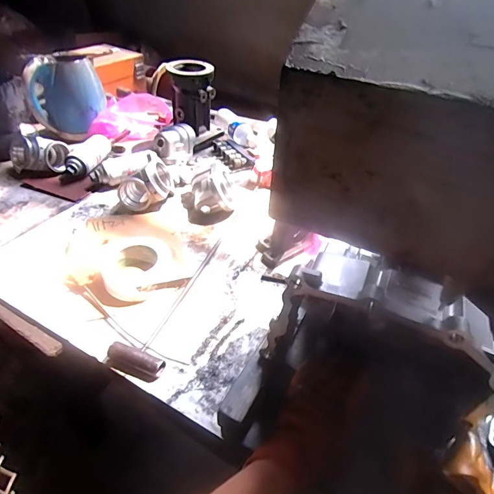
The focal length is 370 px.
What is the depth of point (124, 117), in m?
1.07
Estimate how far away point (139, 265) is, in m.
0.64
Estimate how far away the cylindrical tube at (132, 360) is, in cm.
52.9
